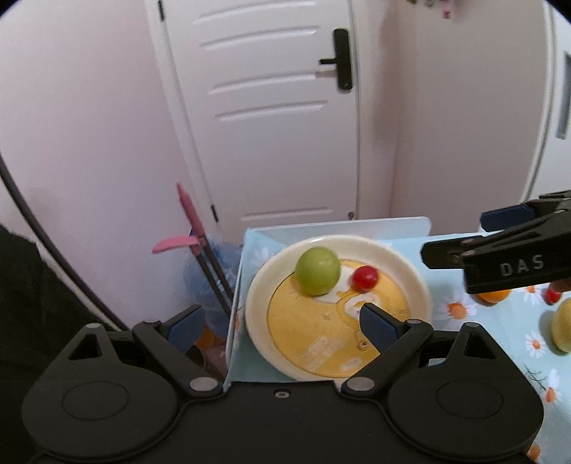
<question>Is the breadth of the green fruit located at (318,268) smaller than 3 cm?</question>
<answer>nope</answer>
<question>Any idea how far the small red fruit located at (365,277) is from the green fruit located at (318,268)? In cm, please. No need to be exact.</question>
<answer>6</answer>
